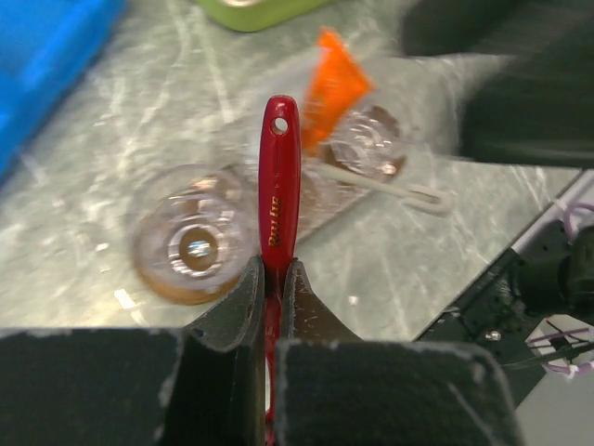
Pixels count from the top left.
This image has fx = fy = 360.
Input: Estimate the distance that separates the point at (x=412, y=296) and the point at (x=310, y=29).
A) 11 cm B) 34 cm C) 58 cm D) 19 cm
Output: B)
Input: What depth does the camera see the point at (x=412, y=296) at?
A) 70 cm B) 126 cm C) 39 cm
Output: C)
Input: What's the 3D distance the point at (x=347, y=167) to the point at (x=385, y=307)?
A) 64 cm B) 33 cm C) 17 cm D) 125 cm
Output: C)
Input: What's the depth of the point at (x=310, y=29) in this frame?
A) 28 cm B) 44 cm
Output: B)
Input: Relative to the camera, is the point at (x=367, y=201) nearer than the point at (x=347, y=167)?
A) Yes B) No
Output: B)
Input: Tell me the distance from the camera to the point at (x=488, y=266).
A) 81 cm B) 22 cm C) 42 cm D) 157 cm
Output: C)
